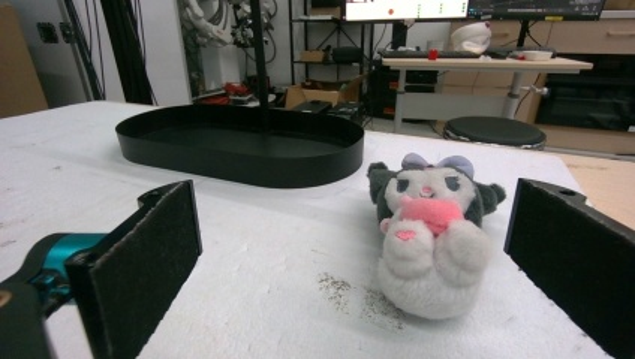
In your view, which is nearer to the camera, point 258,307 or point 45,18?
point 258,307

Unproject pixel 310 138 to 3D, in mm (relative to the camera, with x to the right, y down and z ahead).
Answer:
(-8, -51, 413)

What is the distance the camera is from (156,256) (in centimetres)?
6.9

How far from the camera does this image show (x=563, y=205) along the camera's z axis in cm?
7.5

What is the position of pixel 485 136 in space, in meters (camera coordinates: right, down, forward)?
(0.544, -0.136, 1.045)

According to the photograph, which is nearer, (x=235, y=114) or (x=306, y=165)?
(x=306, y=165)

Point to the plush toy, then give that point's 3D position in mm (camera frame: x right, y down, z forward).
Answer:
(430,231), at (52, 24, 150)

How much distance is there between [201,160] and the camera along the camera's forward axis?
0.31 meters

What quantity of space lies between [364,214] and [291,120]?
8.49 inches

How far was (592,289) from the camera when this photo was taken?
0.222 feet

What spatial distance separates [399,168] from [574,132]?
2910 millimetres

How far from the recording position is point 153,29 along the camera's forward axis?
212.2cm

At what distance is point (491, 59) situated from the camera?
1.50 meters

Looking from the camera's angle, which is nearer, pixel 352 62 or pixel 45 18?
pixel 45 18

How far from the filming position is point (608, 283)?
64 mm

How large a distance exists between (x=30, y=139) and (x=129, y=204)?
281mm

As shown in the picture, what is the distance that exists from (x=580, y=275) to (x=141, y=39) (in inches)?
61.61

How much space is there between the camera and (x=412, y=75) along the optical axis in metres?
2.32
